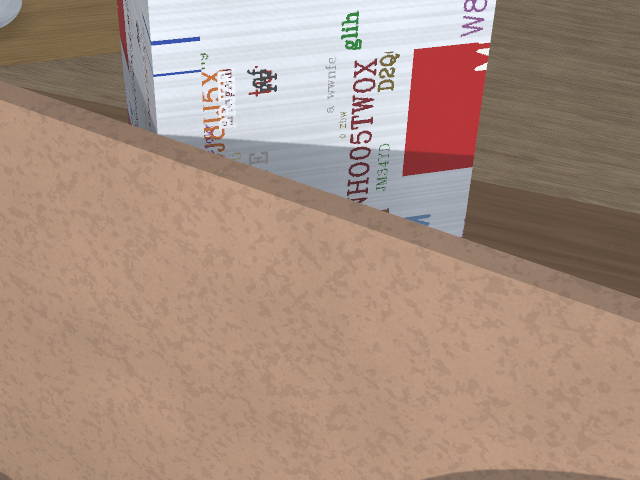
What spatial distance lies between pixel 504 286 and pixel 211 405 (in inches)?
3.58

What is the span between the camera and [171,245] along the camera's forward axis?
0.235 meters

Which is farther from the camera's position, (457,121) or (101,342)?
(101,342)

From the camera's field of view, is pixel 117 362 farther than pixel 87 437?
No

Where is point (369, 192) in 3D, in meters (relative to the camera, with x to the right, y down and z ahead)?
(0.011, -0.011, 0.251)

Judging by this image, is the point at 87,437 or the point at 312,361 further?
the point at 87,437

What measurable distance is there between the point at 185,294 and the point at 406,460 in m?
0.059

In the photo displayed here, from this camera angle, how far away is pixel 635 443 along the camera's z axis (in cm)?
20.3

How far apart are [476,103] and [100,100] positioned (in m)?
1.766

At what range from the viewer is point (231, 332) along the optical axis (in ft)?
0.793

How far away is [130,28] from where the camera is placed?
0.847 ft

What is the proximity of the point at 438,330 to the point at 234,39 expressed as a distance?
0.227 feet

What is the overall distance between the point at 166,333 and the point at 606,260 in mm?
264

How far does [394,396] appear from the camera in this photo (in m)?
0.228

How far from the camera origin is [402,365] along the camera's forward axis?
0.727 ft

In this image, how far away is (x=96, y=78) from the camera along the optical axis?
2.003m

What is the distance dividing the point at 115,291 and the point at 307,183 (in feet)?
0.166

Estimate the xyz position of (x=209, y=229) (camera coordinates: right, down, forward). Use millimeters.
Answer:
(-22, -2, 227)

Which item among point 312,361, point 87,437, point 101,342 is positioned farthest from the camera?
point 87,437

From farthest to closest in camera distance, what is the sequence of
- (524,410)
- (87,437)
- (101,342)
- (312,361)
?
(87,437), (101,342), (312,361), (524,410)

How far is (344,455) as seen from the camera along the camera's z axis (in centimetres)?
24.7

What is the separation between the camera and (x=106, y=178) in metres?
0.233

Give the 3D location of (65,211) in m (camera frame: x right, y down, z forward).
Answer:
(-0.056, -0.006, 0.246)
